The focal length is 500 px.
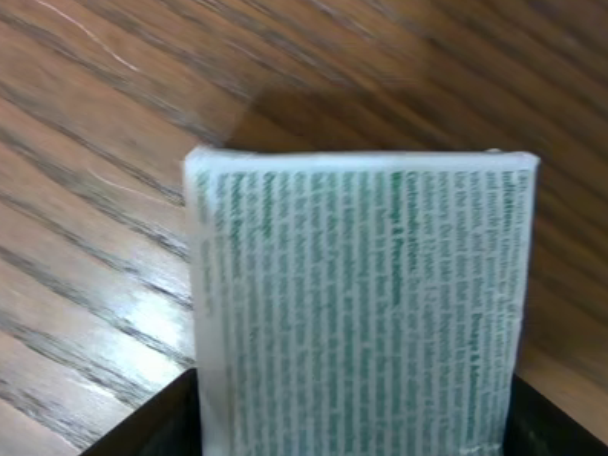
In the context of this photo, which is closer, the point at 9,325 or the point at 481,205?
the point at 481,205

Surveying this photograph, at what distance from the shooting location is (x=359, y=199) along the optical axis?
0.068m

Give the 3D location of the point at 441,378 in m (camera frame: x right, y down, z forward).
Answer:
(0.020, 0.022, 0.071)

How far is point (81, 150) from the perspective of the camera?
0.313 ft

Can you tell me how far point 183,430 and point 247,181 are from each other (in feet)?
0.135

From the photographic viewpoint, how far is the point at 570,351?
0.101 meters

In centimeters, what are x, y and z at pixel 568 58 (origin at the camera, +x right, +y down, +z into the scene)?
(5.0, -3.2, 8.9)

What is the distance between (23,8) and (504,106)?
0.089 m

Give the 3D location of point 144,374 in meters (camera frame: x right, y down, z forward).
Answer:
(-0.032, 0.030, 0.105)

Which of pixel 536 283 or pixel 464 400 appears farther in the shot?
pixel 536 283

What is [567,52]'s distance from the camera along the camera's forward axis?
0.291ft

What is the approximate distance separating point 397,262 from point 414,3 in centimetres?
5.0

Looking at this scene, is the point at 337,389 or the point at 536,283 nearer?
the point at 337,389

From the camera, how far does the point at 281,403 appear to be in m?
0.074

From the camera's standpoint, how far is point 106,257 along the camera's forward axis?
0.327ft

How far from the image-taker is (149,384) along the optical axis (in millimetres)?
105

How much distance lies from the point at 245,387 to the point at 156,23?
65mm

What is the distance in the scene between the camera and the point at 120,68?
3.62 inches

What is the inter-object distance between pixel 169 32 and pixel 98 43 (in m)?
0.013

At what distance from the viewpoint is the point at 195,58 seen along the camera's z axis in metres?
0.091

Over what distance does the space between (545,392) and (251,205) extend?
7.8 cm
